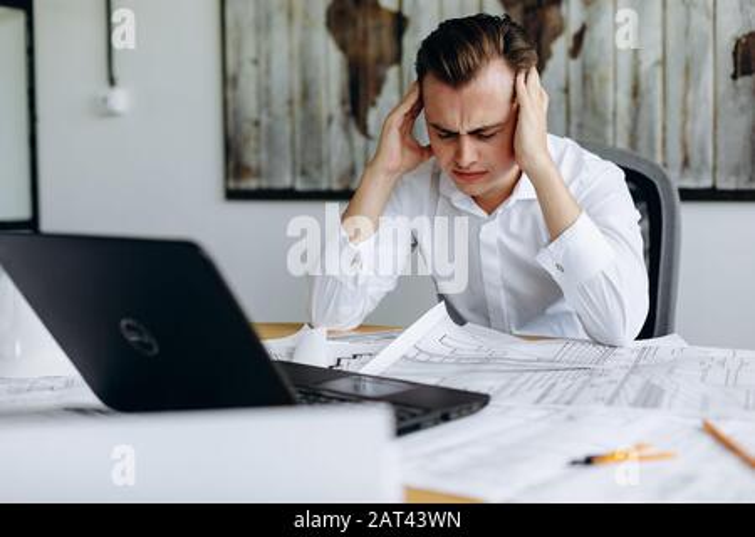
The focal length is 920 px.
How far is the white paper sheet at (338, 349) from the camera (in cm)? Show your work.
Endpoints: (263, 341), (392, 341)
True size ≈ 17.4 cm
Size in pixels = 392 − 263 = 129 px
Distance = focal length × true size / size in pixels = 920 × 17.4 / 129 = 124.1 cm
